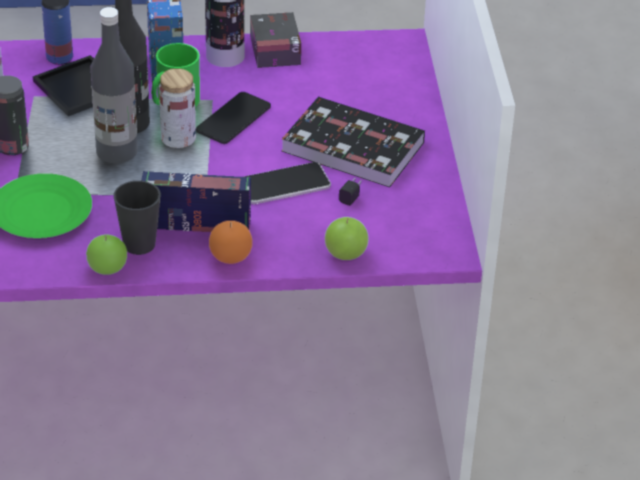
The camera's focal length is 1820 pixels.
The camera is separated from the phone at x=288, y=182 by 325 cm.
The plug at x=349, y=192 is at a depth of 320 cm.
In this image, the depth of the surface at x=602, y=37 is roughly 472 cm.
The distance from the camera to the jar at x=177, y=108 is 327 cm.
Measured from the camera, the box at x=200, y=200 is 311 cm away.
